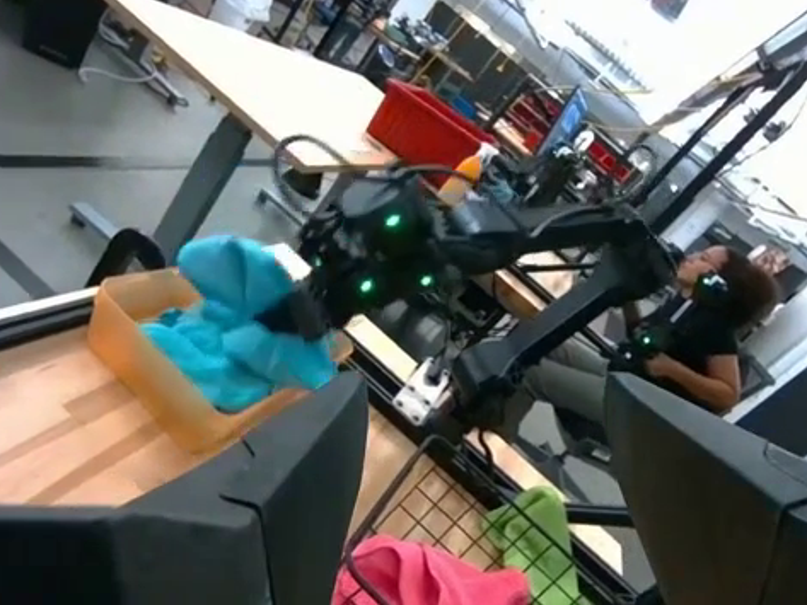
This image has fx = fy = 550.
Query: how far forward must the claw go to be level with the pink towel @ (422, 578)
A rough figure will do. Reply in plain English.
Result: It's 27cm.
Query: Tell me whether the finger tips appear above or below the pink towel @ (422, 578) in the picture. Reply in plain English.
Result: In the picture, the finger tips are above the pink towel @ (422, 578).
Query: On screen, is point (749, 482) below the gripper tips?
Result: Yes.
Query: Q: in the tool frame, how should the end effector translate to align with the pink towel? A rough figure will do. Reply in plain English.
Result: I'd say 3cm left and 33cm down.
